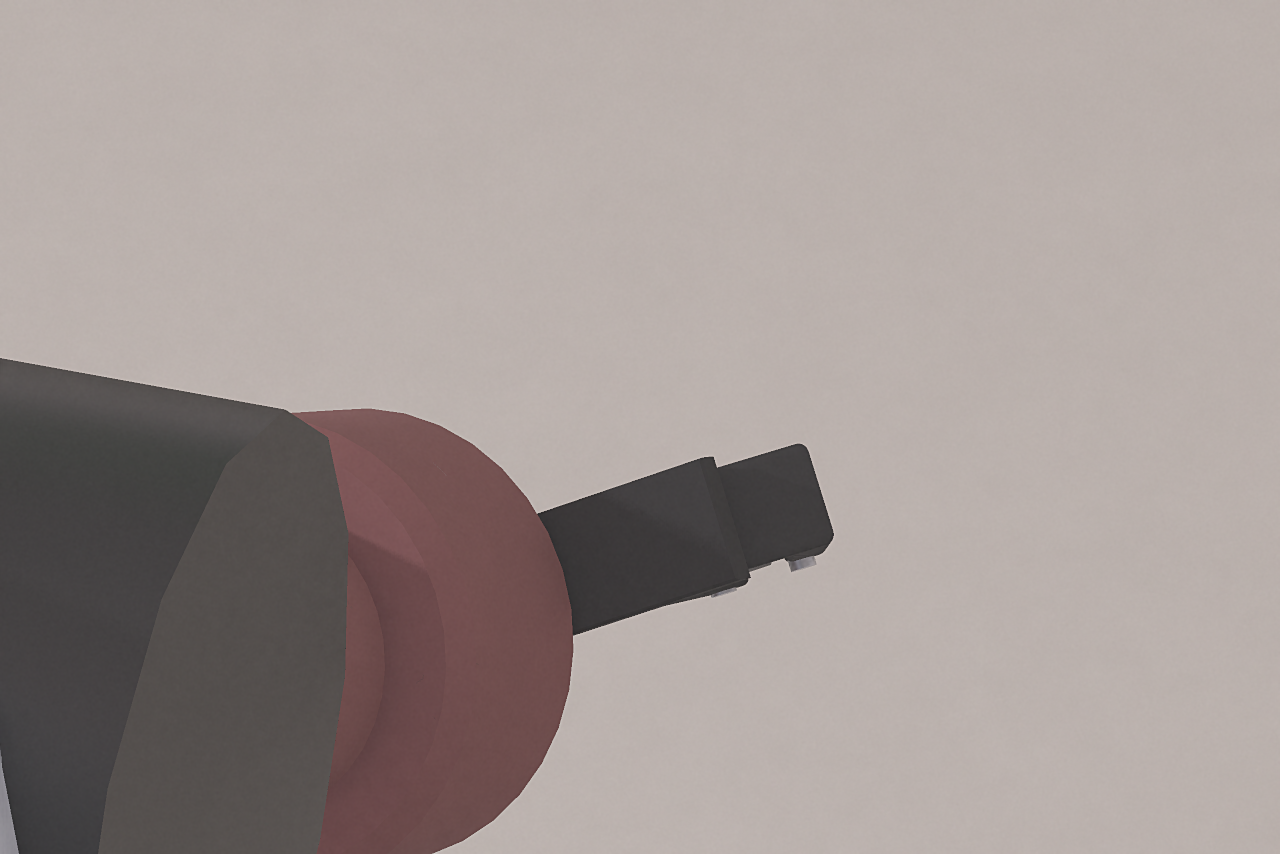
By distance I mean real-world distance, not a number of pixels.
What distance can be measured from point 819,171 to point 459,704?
5.287 ft

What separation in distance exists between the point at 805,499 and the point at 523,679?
0.185 feet

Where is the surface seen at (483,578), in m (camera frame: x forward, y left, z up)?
(0.653, 0.024, -0.023)

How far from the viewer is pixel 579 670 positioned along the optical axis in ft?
6.477

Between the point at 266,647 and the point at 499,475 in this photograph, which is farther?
the point at 499,475

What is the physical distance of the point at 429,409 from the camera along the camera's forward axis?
2106 mm

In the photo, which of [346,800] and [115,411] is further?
[346,800]

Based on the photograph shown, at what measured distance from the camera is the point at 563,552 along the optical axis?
685mm

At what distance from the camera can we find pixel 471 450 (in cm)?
68.3

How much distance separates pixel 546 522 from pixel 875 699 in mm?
1286

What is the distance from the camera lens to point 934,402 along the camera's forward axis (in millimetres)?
2110

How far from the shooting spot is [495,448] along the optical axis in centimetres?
208.5

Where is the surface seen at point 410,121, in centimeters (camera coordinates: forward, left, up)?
(227.3, 12.3, 16.4)

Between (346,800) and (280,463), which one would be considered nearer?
(280,463)

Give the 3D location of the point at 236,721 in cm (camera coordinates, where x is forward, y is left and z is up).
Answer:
(53.1, 5.1, -3.7)

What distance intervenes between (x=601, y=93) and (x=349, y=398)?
27.4 centimetres

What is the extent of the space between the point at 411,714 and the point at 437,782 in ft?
0.037

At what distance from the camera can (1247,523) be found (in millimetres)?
2047

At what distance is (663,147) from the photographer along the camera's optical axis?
7.404 ft

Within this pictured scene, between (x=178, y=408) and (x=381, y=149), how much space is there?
1.740 metres

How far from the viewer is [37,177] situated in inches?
88.09
